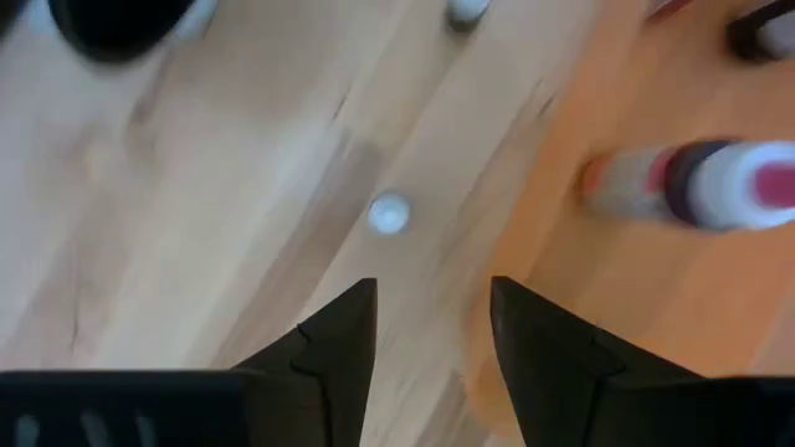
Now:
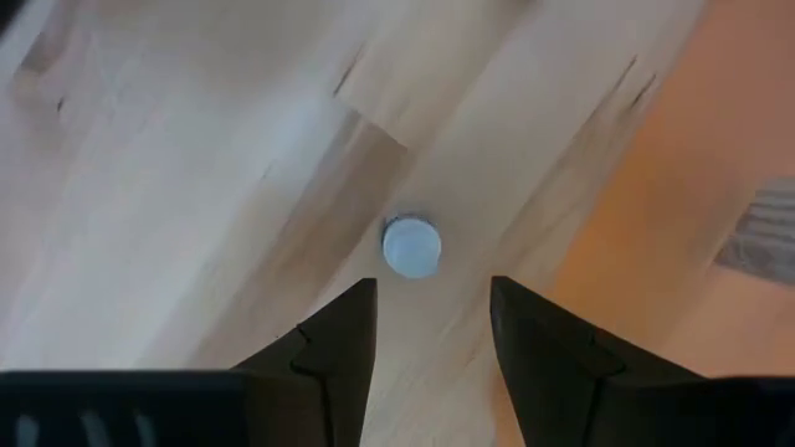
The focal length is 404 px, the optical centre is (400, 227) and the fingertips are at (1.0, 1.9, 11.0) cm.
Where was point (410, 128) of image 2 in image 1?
[386, 138]
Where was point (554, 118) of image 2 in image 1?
[487, 124]
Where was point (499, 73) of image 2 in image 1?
[446, 95]
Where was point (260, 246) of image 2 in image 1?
[286, 232]
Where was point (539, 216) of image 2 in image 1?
[478, 199]
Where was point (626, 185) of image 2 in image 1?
[545, 168]
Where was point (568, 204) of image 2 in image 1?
[502, 186]
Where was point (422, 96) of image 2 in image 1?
[393, 114]
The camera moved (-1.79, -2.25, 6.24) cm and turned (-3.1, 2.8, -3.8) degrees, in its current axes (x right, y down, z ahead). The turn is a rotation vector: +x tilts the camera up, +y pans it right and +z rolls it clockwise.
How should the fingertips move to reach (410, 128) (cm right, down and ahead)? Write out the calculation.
In image 1: (386, 138)
Lens distortion: small
Without the rotation = (386, 138) rotated by (3.1, -2.8, 3.8) degrees = (373, 113)
Parallax in x = 373 − 410 = -37 px
Pixels from centre = 373 − 400 = -27 px
Depth = (focal length × move right − pixels from centre × move ahead) ÷ parallax = (404 × (-1.79) − (-27) × 6.24) ÷ (-37) = (-723.16 − (-168.48)) ÷ (-37) = -554.68 ÷ (-37) = 15.0 cm
Right of the camera = (x − centre x) × depth ÷ focal length = (410 − 400) × 15.0 ÷ 404 = 0.4 cm
Down from the camera = (y − centre y) × depth ÷ focal length = (128 − 227) × 15.0 ÷ 404 = -3.7 cm
Offset = (right, down, depth) − fingertips = (0.4, -3.7, 15.0) − (1.0, 1.9, 11.0) = (-0.6, -5.6, 4.0) cm
Would the fingertips close on that exact spot? no
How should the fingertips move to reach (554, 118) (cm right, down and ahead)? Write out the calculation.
In image 1: (487, 124)
Lens distortion: small
Without the rotation = (487, 124) rotated by (3.1, -2.8, 3.8) degrees = (475, 107)
Parallax in x = 475 − 554 = -79 px
Pixels from centre = 475 − 400 = 75 px
Depth = (focal length × move right − pixels from centre × move ahead) ÷ parallax = (404 × (-1.79) − 75 × 6.24) ÷ (-79) = (-723.16 − 468) ÷ (-79) = -1191.16 ÷ (-79) = 15.1 cm
Right of the camera = (x − centre x) × depth ÷ focal length = (554 − 400) × 15.1 ÷ 404 = 5.8 cm
Down from the camera = (y − centre y) × depth ÷ focal length = (118 − 227) × 15.1 ÷ 404 = -4.1 cm
Offset = (right, down, depth) − fingertips = (5.8, -4.1, 15.1) − (1.0, 1.9, 11.0) = (4.8, -6.0, 4.1) cm
Would the fingertips close on that exact spot? no
